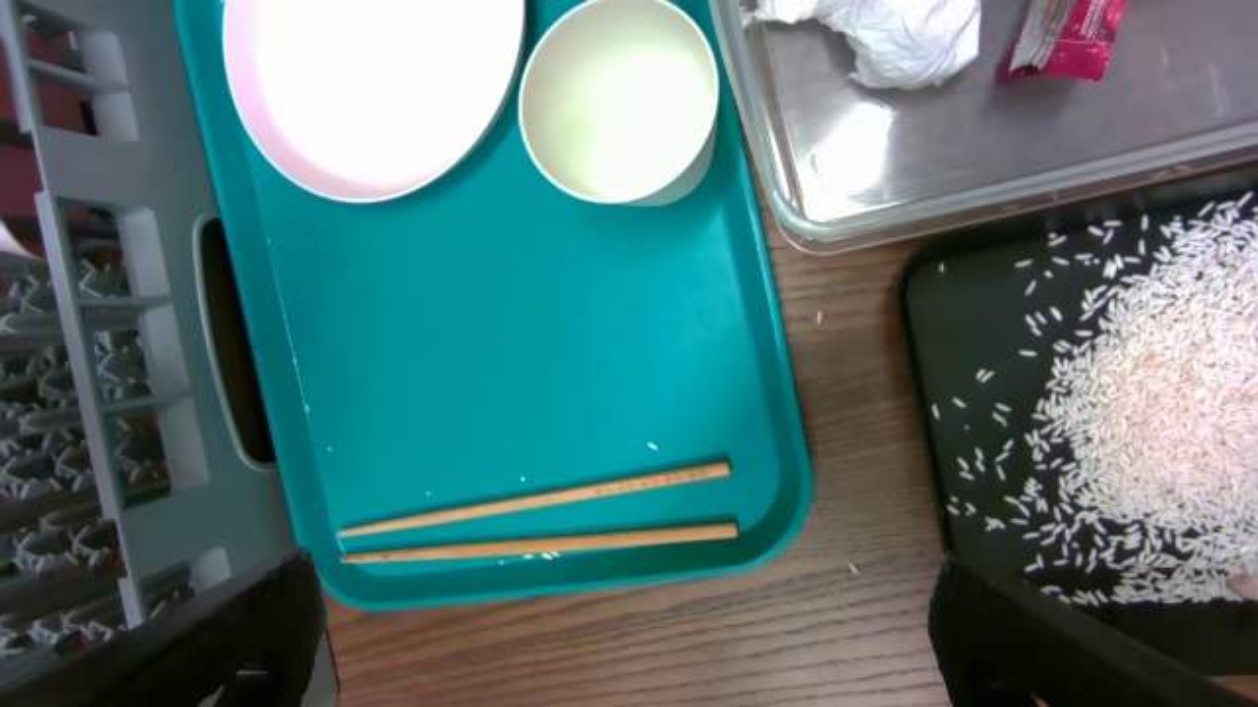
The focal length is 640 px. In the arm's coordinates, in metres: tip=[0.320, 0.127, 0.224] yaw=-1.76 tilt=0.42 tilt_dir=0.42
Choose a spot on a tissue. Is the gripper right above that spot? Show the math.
Tissue: at (911, 36)
Going straight down, the gripper lands at: (740, 382)
Offset right in the image ≈ 0.066 m
Offset up in the image ≈ 0.145 m
Image right, in the arm's axes = (cos(yaw), sin(yaw)) = (cos(-1.76), sin(-1.76)) = (-0.188, -0.982)
Image up, in the arm's axes = (-sin(yaw), cos(yaw)) = (0.982, -0.188)
Move = offset right * image right + offset up * image up = 0.066 * (-0.188, -0.982) + 0.145 * (0.982, -0.188) = (0.130, -0.092) m
Target = tip + move = (0.320, 0.127) + (0.130, -0.092) = (0.450, 0.035) m
Distance to move = sqrt(0.130^2 + (-0.092)^2) = 0.159 m
Lined up (within 0.02 m)? 0.159 >= 0.02, so no
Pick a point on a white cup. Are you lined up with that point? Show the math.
White cup: at (622, 81)
Going straight down, the gripper lands at: (740, 382)
Offset right in the image ≈ -0.041 m
Offset up in the image ≈ 0.123 m
Image right, in the arm's axes = (cos(yaw), sin(yaw)) = (cos(-1.76), sin(-1.76)) = (-0.188, -0.982)
Image up, in the arm's axes = (-sin(yaw), cos(yaw)) = (0.982, -0.188)
Move = offset right * image right + offset up * image up = -0.041 * (-0.188, -0.982) + 0.123 * (0.982, -0.188) = (0.128, 0.017) m
Target = tip + move = (0.320, 0.127) + (0.128, 0.017) = (0.448, 0.144) m
Distance to move = sqrt(0.128^2 + 0.017^2) = 0.129 m
Lined up (within 0.02 m)? 0.129 >= 0.02, so no
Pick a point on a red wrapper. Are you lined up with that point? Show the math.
Red wrapper: at (1064, 46)
Going straight down, the gripper lands at: (740, 382)
Offset right in the image ≈ 0.117 m
Offset up in the image ≈ 0.134 m
Image right, in the arm's axes = (cos(yaw), sin(yaw)) = (cos(-1.76), sin(-1.76)) = (-0.188, -0.982)
Image up, in the arm's axes = (-sin(yaw), cos(yaw)) = (0.982, -0.188)
Move = offset right * image right + offset up * image up = 0.117 * (-0.188, -0.982) + 0.134 * (0.982, -0.188) = (0.110, -0.140) m
Target = tip + move = (0.320, 0.127) + (0.110, -0.140) = (0.430, -0.013) m
Distance to move = sqrt(0.110^2 + (-0.140)^2) = 0.178 m
Lined up (within 0.02 m)? 0.178 >= 0.02, so no
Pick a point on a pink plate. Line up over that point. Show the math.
Pink plate: at (368, 79)
Going straight down, the gripper lands at: (740, 382)
Offset right in the image ≈ -0.208 m
Offset up in the image ≈ 0.162 m
Image right, in the arm's axes = (cos(yaw), sin(yaw)) = (cos(-1.76), sin(-1.76)) = (-0.188, -0.982)
Image up, in the arm's axes = (-sin(yaw), cos(yaw)) = (0.982, -0.188)
Move = offset right * image right + offset up * image up = -0.208 * (-0.188, -0.982) + 0.162 * (0.982, -0.188) = (0.198, 0.174) m
Target = tip + move = (0.320, 0.127) + (0.198, 0.174) = (0.518, 0.301) m
Distance to move = sqrt(0.198^2 + 0.174^2) = 0.264 m
Lined up to begin with (within 0.02 m)? 0.264 >= 0.02, so no
